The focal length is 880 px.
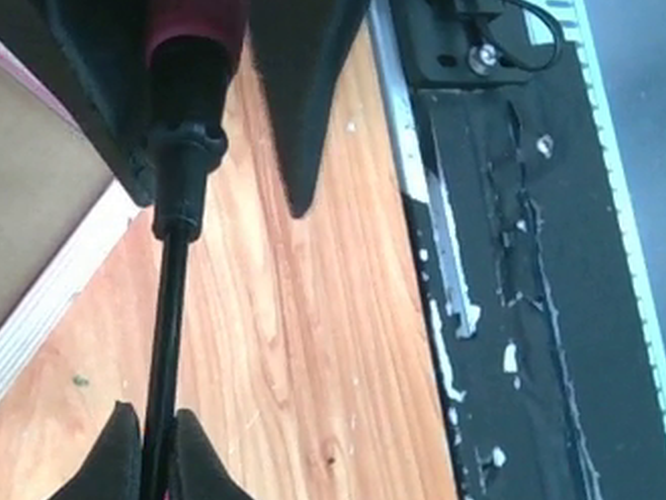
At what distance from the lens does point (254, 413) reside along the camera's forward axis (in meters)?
0.337

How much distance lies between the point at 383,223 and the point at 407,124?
2.01 inches

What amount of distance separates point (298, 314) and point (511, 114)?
154mm

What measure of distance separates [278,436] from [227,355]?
0.123ft

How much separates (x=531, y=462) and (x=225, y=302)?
15.7 cm

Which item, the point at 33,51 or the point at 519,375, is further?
the point at 519,375

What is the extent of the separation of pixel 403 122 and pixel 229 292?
0.399ft

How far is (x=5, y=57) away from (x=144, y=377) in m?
0.127

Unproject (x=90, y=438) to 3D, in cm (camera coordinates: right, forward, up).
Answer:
(-8.7, 30.2, -6.8)

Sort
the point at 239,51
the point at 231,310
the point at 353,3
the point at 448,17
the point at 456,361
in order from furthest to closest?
the point at 448,17
the point at 456,361
the point at 231,310
the point at 239,51
the point at 353,3

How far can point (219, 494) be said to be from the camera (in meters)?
0.100

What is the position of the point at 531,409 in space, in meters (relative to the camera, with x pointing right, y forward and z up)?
(0.085, 0.406, -0.071)

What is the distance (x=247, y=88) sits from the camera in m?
0.372

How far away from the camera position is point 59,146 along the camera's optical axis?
12.26 inches

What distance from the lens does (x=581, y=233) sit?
1.460ft

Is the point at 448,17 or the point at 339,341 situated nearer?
the point at 339,341

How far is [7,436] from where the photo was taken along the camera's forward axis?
0.940 ft

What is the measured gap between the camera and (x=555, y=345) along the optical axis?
42.1cm

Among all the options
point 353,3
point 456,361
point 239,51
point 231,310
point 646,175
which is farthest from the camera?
point 646,175

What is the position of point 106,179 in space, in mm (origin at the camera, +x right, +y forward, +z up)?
(-84, 318, 26)

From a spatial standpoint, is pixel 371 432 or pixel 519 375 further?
pixel 519 375

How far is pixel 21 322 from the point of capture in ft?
0.926

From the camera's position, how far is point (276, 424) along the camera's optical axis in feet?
1.119
